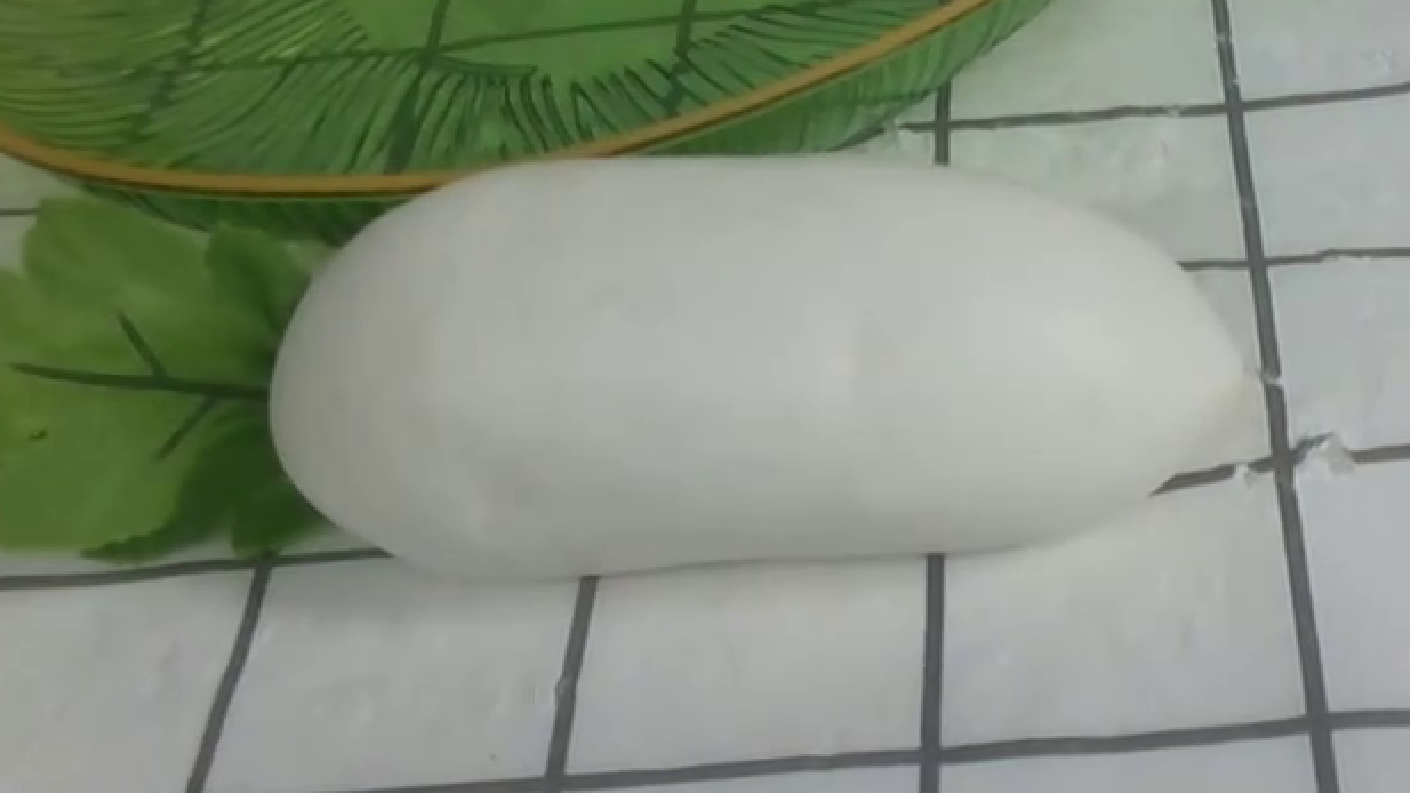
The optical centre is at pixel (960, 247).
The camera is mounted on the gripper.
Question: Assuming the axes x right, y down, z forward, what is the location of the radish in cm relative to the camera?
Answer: (-3.8, 1.4, 25.3)

